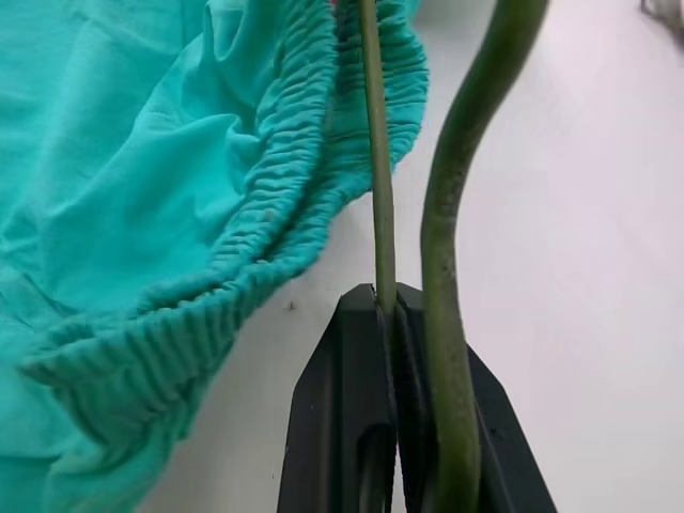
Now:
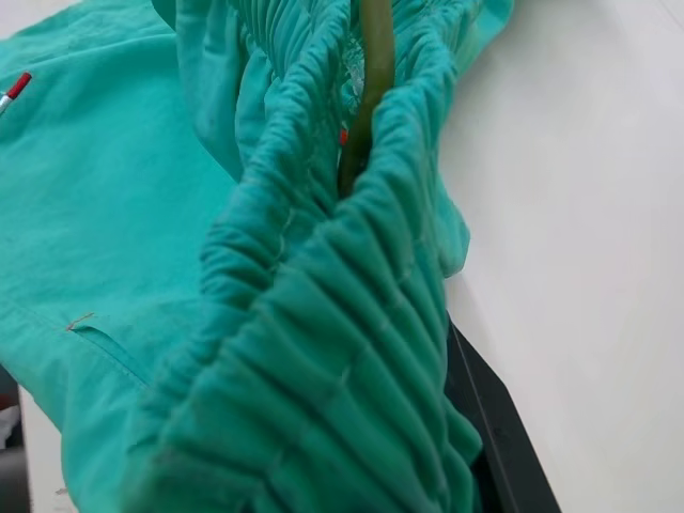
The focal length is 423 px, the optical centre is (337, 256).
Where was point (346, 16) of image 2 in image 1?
moved
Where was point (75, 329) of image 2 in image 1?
out of view
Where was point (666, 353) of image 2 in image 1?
[534, 392]
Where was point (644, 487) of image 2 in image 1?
out of view
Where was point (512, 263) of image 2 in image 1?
hidden
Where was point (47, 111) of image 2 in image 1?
out of view
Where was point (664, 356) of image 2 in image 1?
[533, 396]
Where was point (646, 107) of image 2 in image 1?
[502, 144]
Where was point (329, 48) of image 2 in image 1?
moved
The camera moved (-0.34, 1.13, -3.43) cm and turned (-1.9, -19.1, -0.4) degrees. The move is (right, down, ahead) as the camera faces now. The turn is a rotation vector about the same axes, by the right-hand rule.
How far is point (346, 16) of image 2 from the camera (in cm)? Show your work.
In image 1: it moved, so can't triangulate
Depth: about 6.9 cm
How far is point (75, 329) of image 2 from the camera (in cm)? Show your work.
In image 1: out of view, so can't triangulate
Depth: about 13.9 cm
